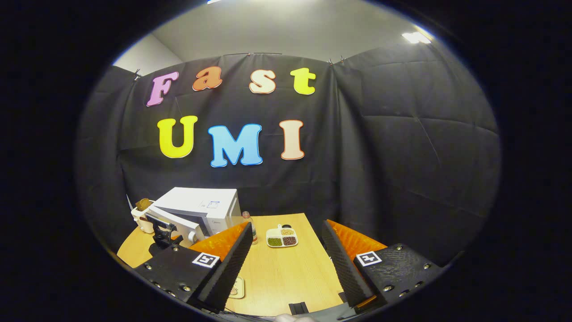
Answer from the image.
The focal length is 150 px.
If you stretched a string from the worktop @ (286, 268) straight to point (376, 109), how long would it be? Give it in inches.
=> 36.8 inches
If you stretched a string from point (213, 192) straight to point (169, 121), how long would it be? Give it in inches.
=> 26.0 inches
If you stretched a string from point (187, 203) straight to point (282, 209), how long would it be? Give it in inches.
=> 26.0 inches
